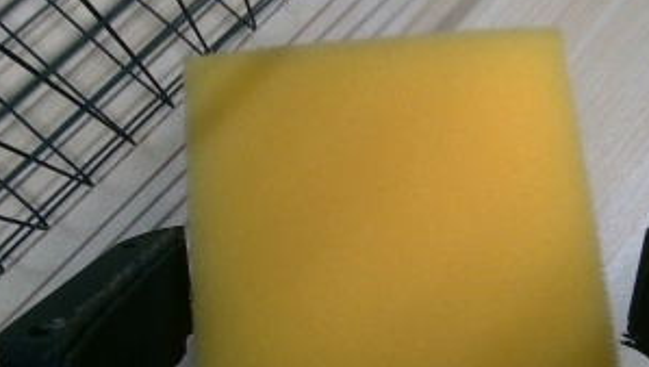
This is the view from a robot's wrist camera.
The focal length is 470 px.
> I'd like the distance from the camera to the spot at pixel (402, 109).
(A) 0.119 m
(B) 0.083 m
B
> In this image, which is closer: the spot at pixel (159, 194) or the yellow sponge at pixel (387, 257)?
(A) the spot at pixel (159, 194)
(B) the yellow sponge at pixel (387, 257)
B
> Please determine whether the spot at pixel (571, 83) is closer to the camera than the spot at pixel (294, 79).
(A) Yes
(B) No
B
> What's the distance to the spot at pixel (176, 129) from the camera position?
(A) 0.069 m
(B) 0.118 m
B
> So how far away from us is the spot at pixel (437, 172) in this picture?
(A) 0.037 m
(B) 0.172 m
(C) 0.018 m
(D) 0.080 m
D
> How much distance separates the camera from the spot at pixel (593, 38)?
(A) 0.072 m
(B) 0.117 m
B
